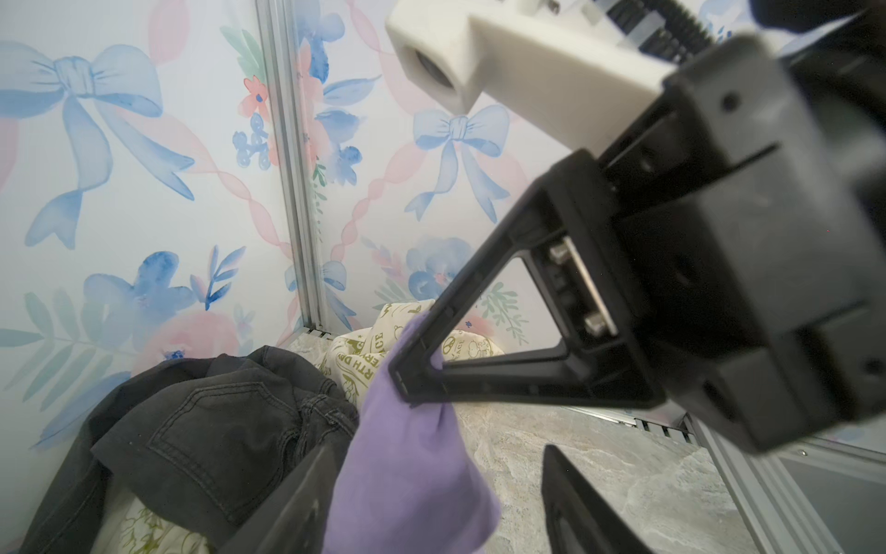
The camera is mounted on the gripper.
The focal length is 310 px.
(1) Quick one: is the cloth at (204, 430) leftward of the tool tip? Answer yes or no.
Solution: yes
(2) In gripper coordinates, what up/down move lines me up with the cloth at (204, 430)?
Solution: 15.4 centimetres down
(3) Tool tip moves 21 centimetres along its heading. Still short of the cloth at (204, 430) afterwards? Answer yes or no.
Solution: no
